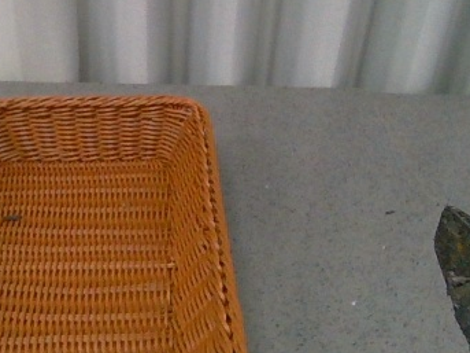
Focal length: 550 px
> Say the depth of the basket at (107, 317). Measure in millimetres. Roughly is fine. Reply in plain English.
The basket at (107, 317) sits 402 millimeters from the camera.
> In the photo, does the basket at (107, 317) appear to the left of the hand? Reply YES or NO.
YES
